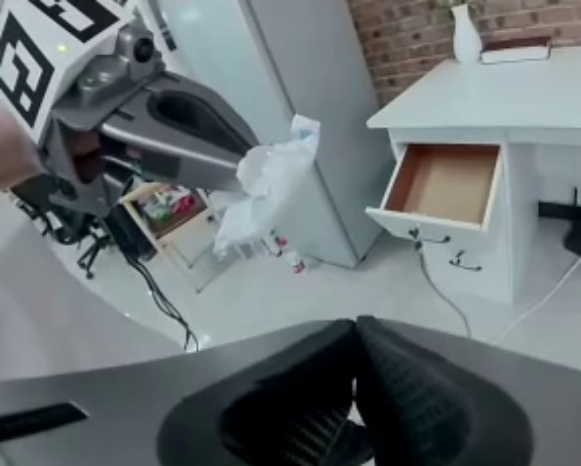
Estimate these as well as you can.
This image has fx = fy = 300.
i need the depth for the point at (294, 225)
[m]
roughly 1.645 m
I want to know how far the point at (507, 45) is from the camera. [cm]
roughly 79.7 cm
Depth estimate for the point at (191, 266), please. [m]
roughly 2.288 m
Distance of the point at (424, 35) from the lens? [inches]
roughly 43.8 in
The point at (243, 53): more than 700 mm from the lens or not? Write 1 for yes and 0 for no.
1
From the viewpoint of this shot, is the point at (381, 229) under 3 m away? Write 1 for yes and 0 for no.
1
